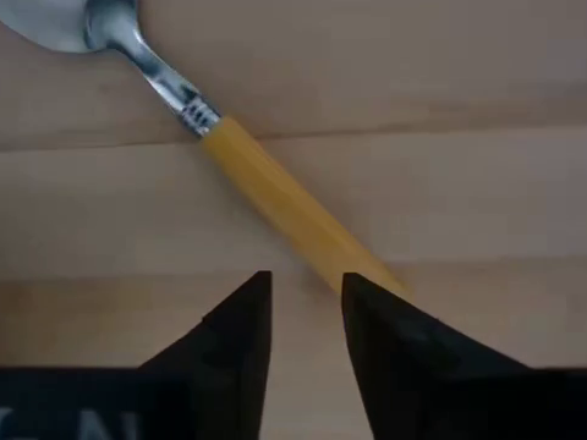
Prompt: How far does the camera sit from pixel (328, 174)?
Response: It's about 130 millimetres away.

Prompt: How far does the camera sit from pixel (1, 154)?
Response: It's about 119 millimetres away.

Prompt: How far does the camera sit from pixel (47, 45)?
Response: It's about 109 millimetres away.

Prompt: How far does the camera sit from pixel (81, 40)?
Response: It's about 109 millimetres away.

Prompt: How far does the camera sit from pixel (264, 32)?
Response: It's about 113 millimetres away.

